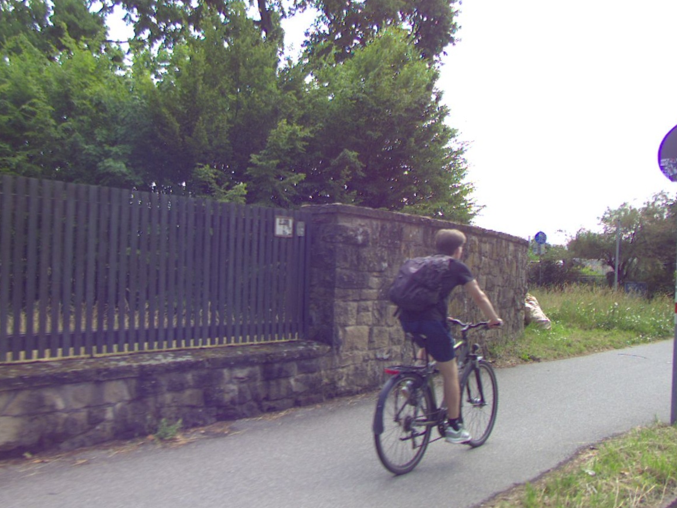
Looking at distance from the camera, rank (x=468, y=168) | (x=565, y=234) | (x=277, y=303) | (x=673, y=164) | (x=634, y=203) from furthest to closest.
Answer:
1. (x=565, y=234)
2. (x=634, y=203)
3. (x=468, y=168)
4. (x=673, y=164)
5. (x=277, y=303)

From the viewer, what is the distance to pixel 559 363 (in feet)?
31.0

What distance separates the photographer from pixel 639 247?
26374 mm

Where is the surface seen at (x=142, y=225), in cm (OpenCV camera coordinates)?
(-165, -23, 471)

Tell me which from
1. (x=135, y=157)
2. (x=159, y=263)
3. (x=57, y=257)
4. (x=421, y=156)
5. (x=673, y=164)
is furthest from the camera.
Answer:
(x=421, y=156)

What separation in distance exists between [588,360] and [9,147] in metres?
14.7

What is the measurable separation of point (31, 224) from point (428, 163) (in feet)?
50.0

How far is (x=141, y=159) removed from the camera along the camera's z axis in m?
15.2

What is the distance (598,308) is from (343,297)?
11010mm

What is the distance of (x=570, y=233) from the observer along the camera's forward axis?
28.6 meters

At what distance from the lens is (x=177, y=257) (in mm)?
4962

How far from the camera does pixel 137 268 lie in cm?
470

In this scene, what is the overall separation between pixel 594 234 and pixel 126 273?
25.7 m

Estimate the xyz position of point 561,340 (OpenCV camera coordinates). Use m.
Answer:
(4.10, 1.57, 11.66)

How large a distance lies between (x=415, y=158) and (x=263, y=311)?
14.6m

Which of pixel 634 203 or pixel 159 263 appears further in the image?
pixel 634 203

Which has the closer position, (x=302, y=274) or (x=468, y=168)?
(x=302, y=274)

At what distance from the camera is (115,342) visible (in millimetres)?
4518

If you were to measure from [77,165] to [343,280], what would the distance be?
38.4 feet

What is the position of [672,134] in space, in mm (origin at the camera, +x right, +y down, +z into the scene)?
(3240, -1120, 6405)

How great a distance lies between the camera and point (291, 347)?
5.62 metres

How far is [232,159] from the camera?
1701cm

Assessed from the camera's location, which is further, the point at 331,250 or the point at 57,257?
the point at 331,250
